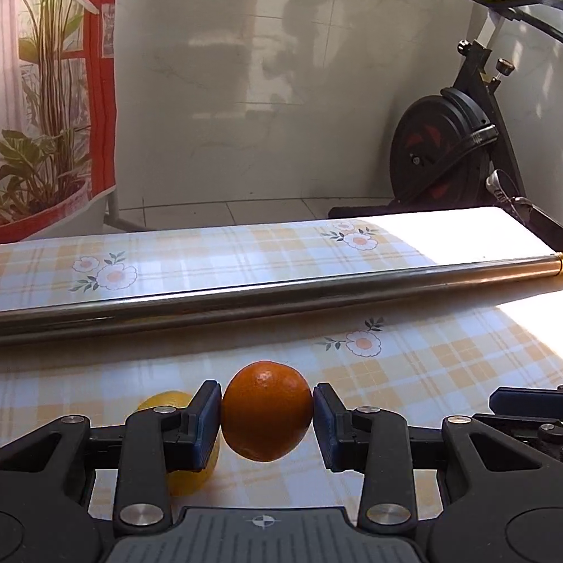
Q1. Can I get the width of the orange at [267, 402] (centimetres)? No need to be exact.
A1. 3 centimetres.

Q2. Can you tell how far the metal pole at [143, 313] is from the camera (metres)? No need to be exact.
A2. 0.31 metres.

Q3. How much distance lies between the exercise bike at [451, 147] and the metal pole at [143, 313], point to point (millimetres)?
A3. 1164 millimetres.

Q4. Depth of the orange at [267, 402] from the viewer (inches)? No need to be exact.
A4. 5 inches.

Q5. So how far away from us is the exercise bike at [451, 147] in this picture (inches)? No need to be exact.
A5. 45 inches.

